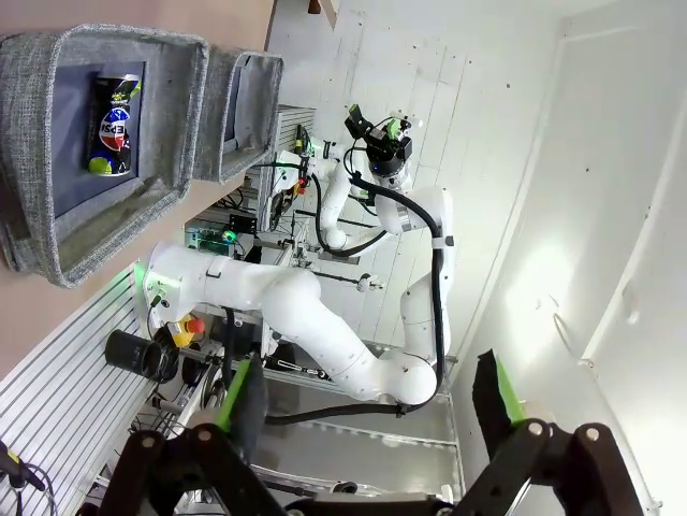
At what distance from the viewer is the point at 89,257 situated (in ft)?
1.039

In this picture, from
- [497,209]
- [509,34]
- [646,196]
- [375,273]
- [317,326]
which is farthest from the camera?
[375,273]

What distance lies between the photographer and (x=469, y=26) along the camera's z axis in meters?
2.843

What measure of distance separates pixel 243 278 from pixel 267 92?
1.339 feet

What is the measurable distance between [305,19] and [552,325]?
10.544 ft

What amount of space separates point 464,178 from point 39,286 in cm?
352.4

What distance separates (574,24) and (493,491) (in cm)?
372.8

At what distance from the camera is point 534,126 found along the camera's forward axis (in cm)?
314.3

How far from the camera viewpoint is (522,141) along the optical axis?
3.225 meters

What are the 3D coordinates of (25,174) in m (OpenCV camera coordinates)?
(-0.240, -0.066, 0.211)

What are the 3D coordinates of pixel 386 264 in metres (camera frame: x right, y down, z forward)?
(0.383, 0.012, 3.872)

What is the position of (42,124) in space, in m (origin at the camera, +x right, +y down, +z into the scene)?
(-0.212, -0.097, 0.197)

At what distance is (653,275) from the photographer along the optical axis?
157.9 cm

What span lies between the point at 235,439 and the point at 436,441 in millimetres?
3645

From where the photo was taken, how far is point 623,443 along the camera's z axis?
147.9 cm

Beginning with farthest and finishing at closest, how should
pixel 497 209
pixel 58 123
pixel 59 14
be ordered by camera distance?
pixel 497 209 > pixel 58 123 > pixel 59 14

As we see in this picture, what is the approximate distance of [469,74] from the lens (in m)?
3.040

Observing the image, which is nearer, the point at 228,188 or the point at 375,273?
the point at 228,188

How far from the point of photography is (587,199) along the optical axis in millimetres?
2299

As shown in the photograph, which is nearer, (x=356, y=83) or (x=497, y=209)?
(x=356, y=83)

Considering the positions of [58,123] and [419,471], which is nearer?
[58,123]

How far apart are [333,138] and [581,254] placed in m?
2.332

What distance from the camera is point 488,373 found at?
122 millimetres
